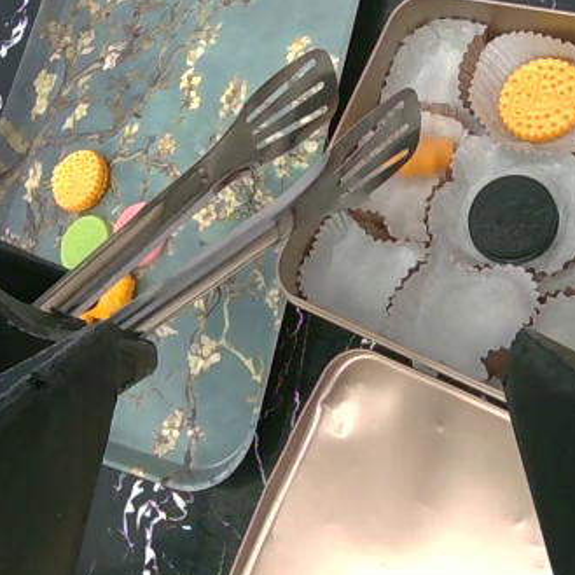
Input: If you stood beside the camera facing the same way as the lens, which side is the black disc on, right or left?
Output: Right
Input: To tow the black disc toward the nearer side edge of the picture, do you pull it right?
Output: Yes
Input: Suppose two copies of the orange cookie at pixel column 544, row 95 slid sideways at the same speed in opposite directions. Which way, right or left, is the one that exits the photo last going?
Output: Left
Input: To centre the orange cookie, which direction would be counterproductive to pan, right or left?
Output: Left
